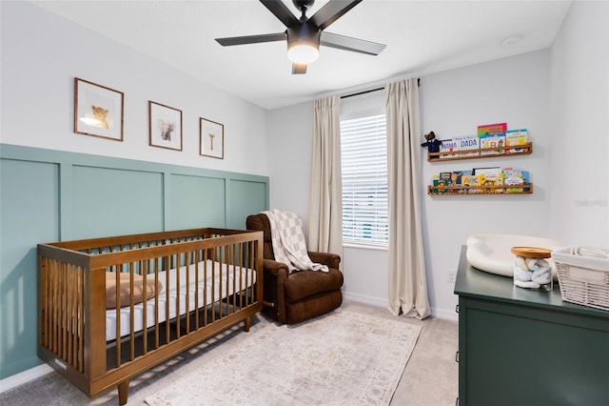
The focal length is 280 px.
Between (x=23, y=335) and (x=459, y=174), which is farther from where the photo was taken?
(x=459, y=174)

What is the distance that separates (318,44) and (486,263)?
1497 millimetres

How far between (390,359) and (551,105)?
94.8 inches

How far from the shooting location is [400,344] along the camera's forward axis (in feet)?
7.41

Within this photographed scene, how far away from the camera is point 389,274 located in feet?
9.71

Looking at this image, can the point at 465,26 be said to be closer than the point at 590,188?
No

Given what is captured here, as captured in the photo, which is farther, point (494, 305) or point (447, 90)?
point (447, 90)

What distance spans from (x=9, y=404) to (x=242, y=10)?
275cm

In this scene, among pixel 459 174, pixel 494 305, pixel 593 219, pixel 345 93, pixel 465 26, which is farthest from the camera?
pixel 345 93

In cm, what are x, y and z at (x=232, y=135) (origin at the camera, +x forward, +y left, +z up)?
(338, 87, 82)

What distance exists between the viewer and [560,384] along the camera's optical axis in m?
0.80

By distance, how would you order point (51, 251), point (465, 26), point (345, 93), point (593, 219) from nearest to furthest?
1. point (593, 219)
2. point (51, 251)
3. point (465, 26)
4. point (345, 93)

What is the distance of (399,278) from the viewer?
9.48 ft

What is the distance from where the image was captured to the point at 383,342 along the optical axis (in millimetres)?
2293

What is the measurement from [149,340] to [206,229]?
44.6 inches

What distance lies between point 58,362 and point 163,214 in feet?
4.17

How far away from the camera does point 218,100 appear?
318 cm

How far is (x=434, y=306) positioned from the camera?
2.84 metres

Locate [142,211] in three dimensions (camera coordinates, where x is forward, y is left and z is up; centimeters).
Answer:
(243, 142, -7)

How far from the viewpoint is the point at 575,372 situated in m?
0.78

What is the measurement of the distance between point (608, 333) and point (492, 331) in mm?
261

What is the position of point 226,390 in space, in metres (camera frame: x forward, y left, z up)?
(1.71, 0.48, -1.15)

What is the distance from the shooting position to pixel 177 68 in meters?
2.70
